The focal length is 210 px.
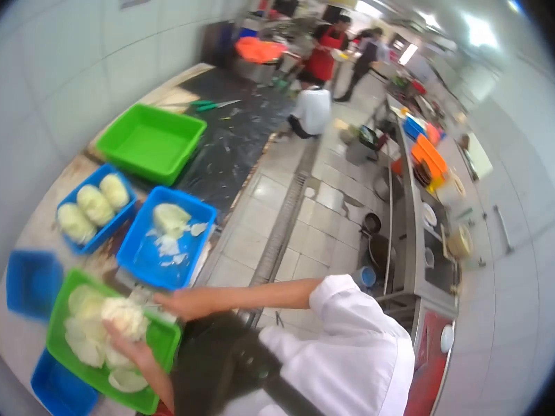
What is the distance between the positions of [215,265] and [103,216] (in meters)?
1.115

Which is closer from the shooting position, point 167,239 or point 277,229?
point 167,239

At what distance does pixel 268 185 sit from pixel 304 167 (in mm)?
571

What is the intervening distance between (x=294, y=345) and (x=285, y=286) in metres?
0.221

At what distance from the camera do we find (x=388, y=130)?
245.9cm

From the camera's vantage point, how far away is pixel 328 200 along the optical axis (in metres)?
2.247

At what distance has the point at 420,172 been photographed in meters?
1.523

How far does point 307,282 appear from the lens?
1.708 ft

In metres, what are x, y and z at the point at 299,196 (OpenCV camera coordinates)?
(0.228, -0.122, 2.182)

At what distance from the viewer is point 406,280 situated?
1094 millimetres

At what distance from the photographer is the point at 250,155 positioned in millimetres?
990

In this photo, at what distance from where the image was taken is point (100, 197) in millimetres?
531

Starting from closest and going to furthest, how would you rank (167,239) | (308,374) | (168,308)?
(308,374) → (168,308) → (167,239)

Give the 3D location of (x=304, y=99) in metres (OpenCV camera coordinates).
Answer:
(0.286, -1.084, 1.938)

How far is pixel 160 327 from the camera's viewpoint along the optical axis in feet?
1.712

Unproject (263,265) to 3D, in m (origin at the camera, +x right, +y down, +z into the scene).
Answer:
(-0.115, 0.472, 1.711)

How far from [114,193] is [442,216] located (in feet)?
7.546

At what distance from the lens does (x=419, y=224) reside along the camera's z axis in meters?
1.278

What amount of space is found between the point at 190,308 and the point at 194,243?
330mm

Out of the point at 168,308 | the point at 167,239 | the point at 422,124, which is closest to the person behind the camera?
the point at 168,308

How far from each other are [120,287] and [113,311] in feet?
0.940

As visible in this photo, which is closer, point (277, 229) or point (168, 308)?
point (168, 308)
